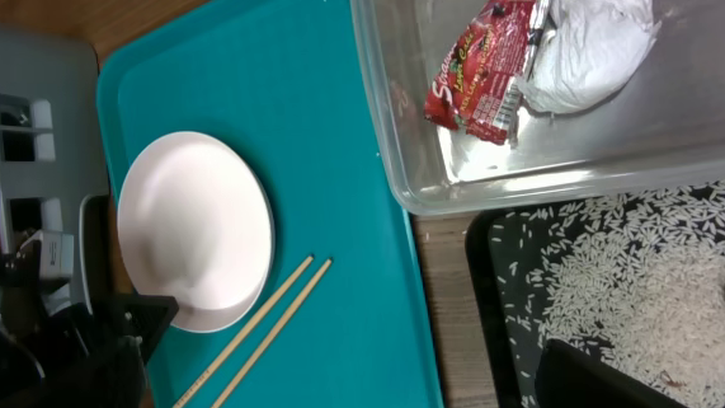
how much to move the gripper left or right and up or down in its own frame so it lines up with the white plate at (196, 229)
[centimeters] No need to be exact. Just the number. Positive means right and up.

-14, -11

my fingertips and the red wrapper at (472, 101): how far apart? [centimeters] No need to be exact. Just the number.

22

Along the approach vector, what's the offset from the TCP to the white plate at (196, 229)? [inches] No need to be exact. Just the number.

11

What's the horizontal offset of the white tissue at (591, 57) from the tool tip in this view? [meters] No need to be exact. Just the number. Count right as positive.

+0.14

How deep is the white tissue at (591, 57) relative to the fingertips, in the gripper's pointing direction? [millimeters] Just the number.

169

